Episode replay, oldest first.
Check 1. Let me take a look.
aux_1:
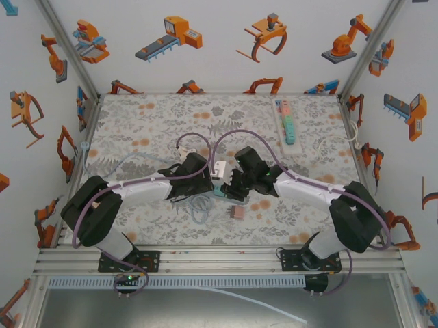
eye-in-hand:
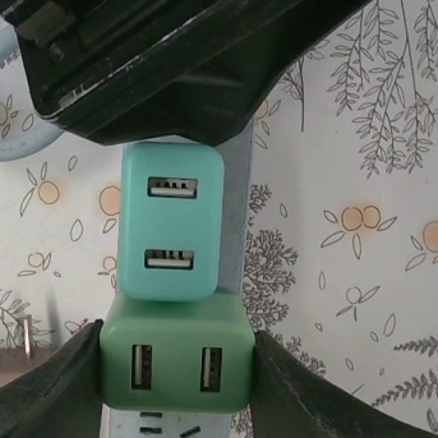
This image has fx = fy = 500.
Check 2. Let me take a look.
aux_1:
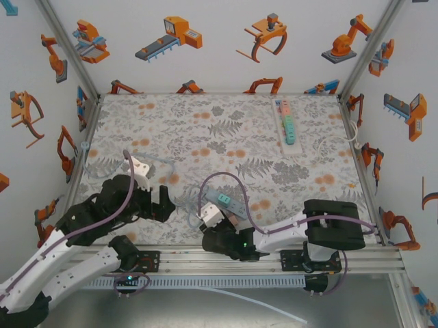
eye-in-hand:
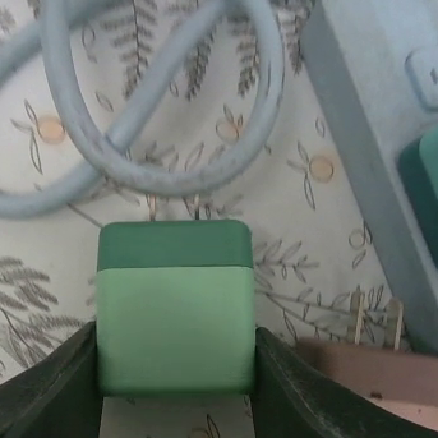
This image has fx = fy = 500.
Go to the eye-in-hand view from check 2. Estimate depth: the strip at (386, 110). The strip at (386, 110) sits about 14.3 cm away.
